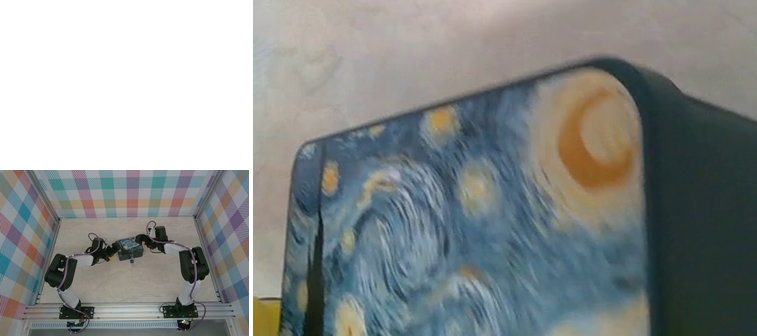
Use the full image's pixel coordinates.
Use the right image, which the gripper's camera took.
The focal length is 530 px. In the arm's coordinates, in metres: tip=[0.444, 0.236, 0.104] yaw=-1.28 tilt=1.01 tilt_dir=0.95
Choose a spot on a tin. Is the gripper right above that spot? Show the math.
Tin: at (529, 258)
Going straight down, the gripper lands at: (572, 316)
Error right in the image ≈ -0.011 m
Error up in the image ≈ 0.012 m
Image right, in the arm's axes = (cos(yaw), sin(yaw)) = (cos(-1.28), sin(-1.28)) = (0.287, -0.958)
Image up, in the arm's axes = (-sin(yaw), cos(yaw)) = (0.958, 0.287)
Move = error right × image right + error up × image up = -0.011 × (0.287, -0.958) + 0.012 × (0.958, 0.287) = (0.008, 0.014) m
Target = tip + move = (0.444, 0.236) + (0.008, 0.014) = (0.452, 0.250) m
Distance to move = √(0.008² + 0.014²) = 0.016 m
Lined up (within 0.02 m)? 0.016 < 0.02, so yes
